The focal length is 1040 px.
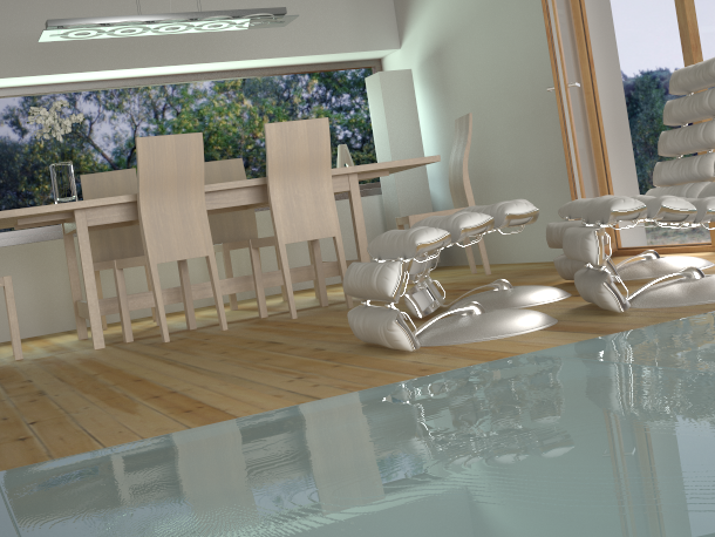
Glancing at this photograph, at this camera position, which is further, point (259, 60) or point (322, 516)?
point (259, 60)

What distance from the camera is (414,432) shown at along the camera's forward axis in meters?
2.14

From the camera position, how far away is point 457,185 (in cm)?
657

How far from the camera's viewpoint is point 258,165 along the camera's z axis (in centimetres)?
831

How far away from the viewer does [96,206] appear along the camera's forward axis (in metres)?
5.36

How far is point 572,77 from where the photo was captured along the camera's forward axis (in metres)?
5.81

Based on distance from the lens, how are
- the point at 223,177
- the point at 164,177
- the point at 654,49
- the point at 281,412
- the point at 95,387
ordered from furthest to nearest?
1. the point at 654,49
2. the point at 223,177
3. the point at 164,177
4. the point at 95,387
5. the point at 281,412

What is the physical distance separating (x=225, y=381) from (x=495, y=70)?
4.29 m

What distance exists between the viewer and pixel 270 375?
11.0ft

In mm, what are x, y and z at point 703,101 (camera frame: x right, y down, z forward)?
(1619, -779, 4767)

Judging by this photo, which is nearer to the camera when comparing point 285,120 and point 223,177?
point 223,177

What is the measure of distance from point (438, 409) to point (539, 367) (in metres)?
0.46

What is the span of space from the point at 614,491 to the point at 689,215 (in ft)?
6.96

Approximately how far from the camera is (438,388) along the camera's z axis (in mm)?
2612

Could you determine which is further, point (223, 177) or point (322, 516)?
point (223, 177)

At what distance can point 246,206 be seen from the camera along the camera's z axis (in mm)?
6592

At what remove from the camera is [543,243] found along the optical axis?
6.86 metres

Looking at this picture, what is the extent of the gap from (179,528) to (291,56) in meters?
6.60

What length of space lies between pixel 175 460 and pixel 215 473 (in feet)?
0.71

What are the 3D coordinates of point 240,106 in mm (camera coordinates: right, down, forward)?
(-928, -1294, 8254)

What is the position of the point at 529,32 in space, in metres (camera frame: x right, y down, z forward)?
(1.11, -1.52, 6.60)

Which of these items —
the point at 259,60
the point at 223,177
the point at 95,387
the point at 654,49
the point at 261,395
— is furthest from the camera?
the point at 654,49

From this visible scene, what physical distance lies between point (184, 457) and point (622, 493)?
3.49 ft
